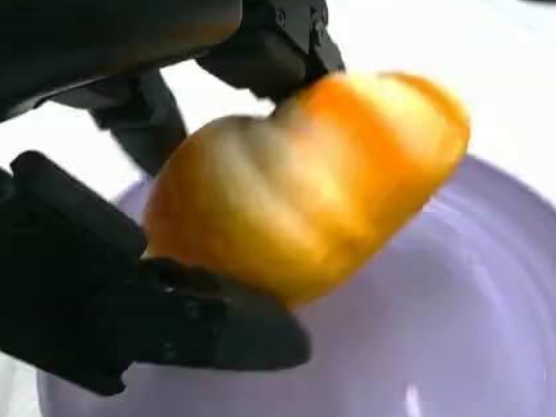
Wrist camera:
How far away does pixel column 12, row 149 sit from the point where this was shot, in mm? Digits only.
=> 299
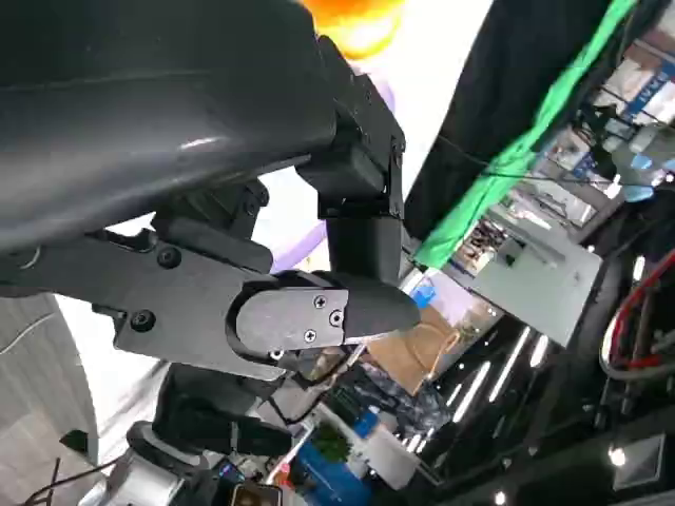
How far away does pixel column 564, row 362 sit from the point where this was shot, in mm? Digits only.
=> 3480
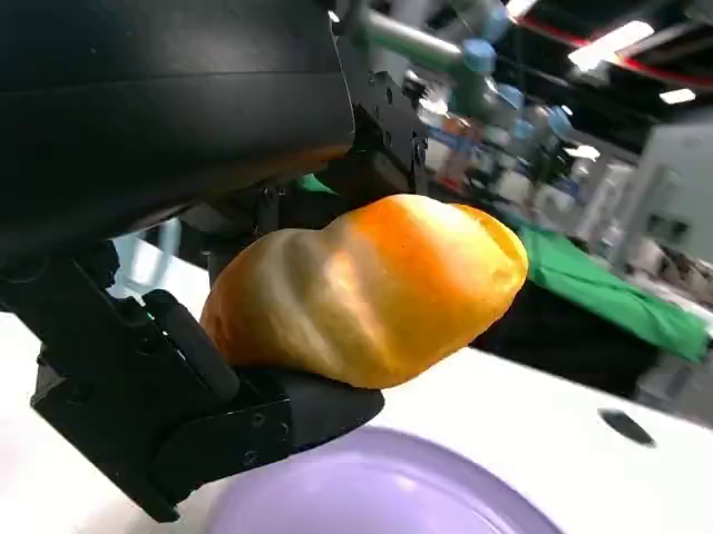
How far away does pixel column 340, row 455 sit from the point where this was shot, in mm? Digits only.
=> 242
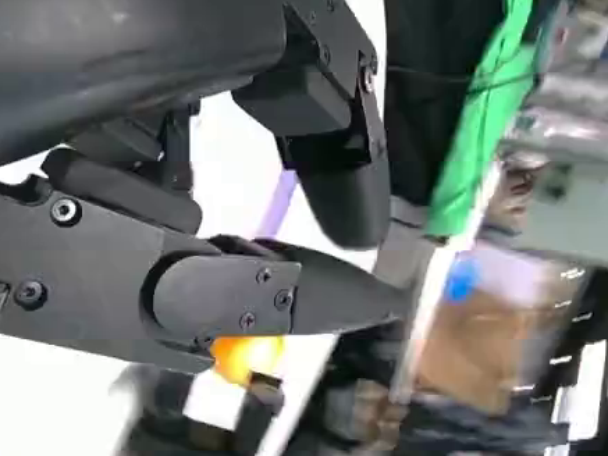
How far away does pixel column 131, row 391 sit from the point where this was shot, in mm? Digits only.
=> 344
